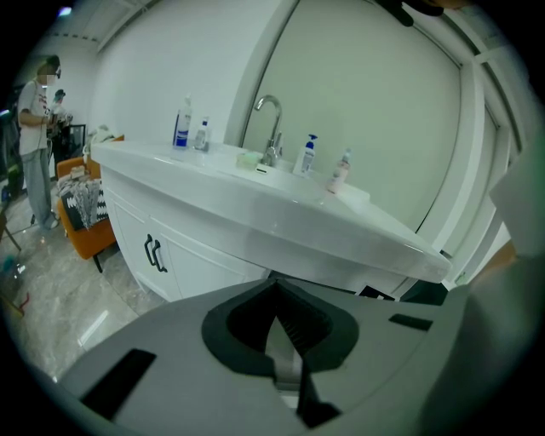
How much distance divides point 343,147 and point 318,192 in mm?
403

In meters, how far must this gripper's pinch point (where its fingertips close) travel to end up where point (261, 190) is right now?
0.08

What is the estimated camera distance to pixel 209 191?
130 millimetres

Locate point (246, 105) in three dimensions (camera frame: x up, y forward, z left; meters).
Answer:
(0.620, 0.572, 0.151)

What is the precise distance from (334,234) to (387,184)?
88.1cm

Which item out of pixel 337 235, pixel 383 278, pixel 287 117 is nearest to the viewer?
pixel 337 235

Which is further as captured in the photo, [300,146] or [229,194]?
[300,146]

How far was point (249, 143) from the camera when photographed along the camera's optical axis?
70.0 cm

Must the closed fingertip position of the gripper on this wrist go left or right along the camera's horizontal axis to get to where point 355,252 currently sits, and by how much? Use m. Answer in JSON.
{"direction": "right", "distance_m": 0.084}

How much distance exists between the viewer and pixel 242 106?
547mm

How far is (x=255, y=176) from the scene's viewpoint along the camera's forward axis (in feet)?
1.55

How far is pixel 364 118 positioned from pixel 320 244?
85.5 cm

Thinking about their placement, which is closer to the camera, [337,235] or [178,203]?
[337,235]

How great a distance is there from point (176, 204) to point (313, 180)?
48.6 centimetres

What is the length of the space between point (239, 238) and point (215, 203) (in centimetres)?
7.6

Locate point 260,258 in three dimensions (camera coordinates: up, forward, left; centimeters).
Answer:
(-6.8, 20.2, 2.2)

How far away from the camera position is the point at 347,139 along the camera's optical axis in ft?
1.99

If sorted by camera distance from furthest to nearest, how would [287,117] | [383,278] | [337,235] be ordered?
1. [287,117]
2. [383,278]
3. [337,235]

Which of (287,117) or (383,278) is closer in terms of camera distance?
(383,278)

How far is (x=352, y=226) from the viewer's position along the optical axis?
4.65 inches

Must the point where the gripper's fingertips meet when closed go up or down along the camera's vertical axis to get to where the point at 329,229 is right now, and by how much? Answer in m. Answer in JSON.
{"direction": "up", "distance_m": 0.040}

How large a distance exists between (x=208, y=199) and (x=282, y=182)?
372 millimetres

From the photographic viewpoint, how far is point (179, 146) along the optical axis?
1.377ft

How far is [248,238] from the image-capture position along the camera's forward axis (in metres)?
0.19

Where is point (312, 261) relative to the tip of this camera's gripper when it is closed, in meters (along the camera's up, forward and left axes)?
(-0.014, 0.076, -0.051)

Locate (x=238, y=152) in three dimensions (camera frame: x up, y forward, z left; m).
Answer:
(0.296, 0.538, 0.163)

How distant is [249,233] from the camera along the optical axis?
184mm
